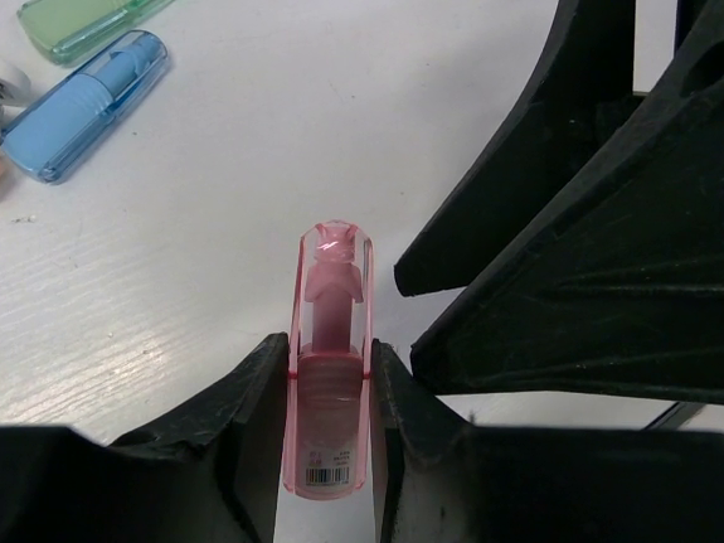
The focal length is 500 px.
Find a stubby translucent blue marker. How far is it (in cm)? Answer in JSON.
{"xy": [56, 131], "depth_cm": 20.4}
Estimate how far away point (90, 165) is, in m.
0.218
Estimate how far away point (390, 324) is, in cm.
24.7
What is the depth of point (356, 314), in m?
0.142
